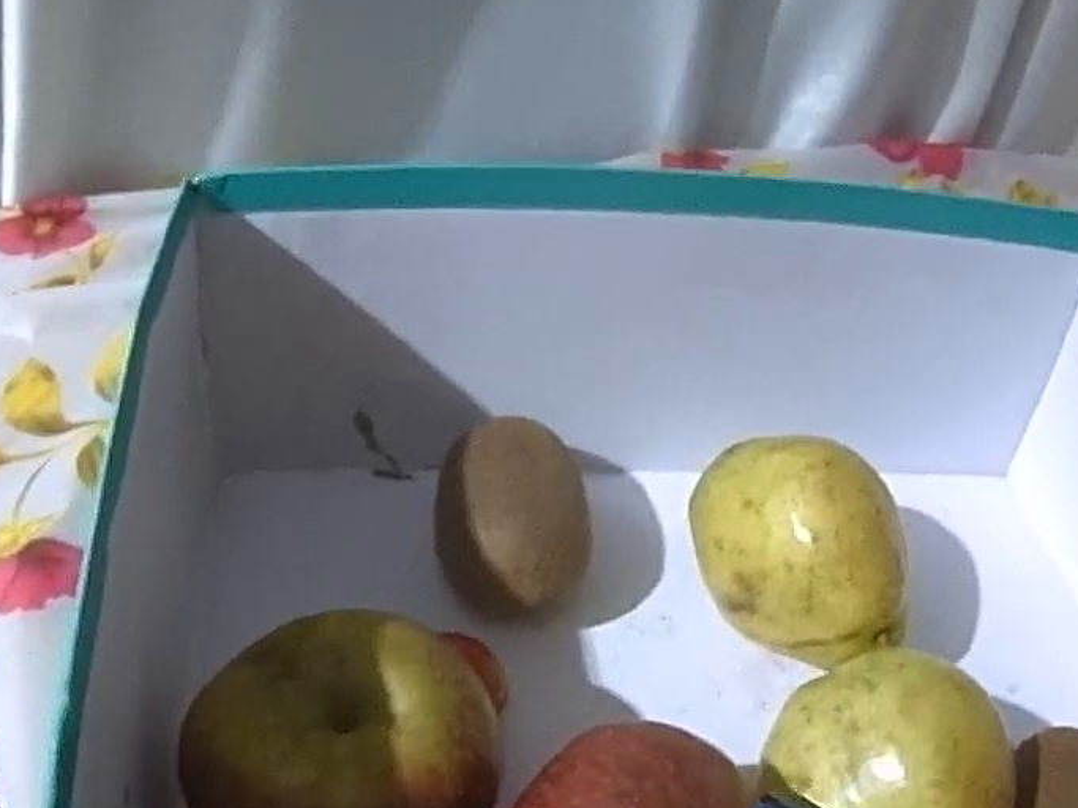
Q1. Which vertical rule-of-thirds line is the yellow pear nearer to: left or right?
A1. right

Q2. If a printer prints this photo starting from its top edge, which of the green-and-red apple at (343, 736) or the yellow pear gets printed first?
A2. the yellow pear

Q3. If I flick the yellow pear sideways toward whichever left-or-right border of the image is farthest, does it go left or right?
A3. left

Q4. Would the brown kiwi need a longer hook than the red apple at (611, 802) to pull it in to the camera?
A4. yes

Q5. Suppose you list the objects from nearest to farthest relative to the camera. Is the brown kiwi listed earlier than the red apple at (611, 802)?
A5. no

